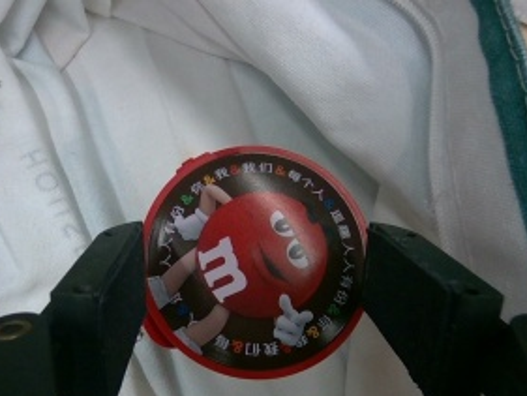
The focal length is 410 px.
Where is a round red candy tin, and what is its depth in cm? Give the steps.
Pixel: (255, 222)
Edge pixels: (255, 147), (255, 378)
Span in the image = 378 − 147 = 231 px
Real span ≈ 6.3 cm
Depth = focal length × real span / span in the image = 410 × 6.3 / 231 = 11.2 cm
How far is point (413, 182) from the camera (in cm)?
13.7
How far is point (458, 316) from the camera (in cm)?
6.6
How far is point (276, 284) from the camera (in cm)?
10.7
